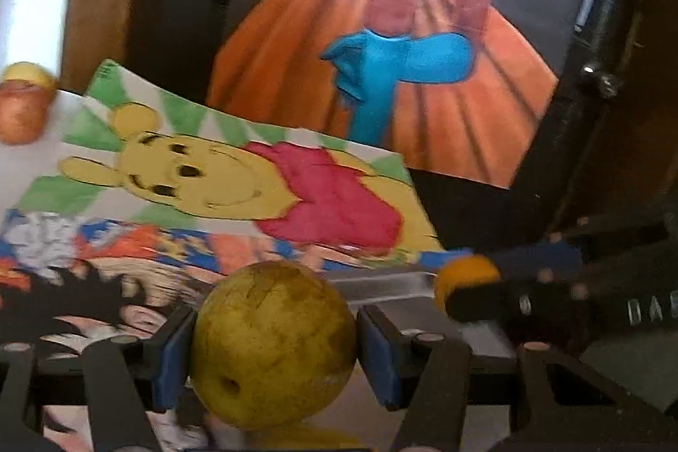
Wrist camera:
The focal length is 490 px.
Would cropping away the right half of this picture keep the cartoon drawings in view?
yes
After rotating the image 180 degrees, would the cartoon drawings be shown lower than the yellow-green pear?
yes
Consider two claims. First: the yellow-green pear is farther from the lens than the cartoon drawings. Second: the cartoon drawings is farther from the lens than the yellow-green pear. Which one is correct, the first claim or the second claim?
the second claim
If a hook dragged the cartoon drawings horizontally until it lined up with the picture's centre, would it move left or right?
right
